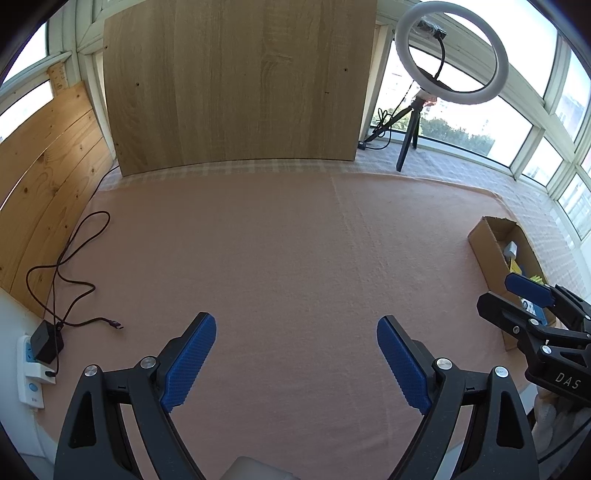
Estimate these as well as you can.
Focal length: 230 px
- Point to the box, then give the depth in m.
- (484, 240), 0.361 m
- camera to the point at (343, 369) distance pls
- That's 0.253 m.
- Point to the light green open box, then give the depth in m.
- I don't see a light green open box.
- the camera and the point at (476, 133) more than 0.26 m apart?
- Yes.
